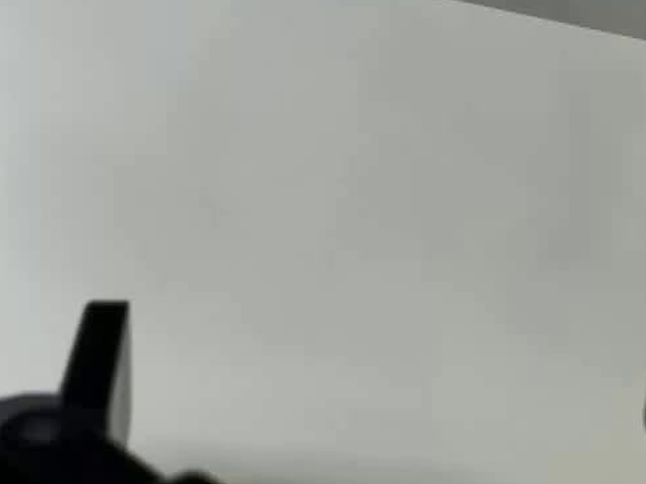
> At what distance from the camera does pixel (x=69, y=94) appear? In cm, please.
about 51cm
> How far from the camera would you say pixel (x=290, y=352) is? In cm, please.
about 59cm
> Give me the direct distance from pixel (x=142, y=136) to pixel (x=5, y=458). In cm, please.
about 43cm
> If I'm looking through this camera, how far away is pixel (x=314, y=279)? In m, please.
about 0.58m
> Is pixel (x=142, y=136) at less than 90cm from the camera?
yes
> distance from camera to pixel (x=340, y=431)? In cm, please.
about 62cm
